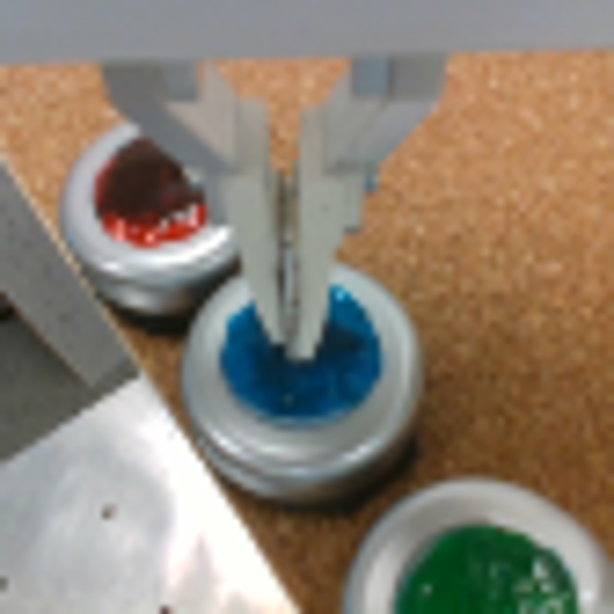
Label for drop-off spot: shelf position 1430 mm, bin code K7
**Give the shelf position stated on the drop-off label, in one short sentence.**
The shelf position is 1430 mm.

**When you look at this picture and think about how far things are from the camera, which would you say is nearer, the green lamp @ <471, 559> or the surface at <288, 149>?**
green lamp @ <471, 559>

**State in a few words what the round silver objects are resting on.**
A brown speckled surface

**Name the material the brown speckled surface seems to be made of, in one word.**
Cork

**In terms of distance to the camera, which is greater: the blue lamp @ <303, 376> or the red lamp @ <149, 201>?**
red lamp

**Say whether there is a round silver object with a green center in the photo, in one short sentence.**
Yes, there is a round silver object with a green center.

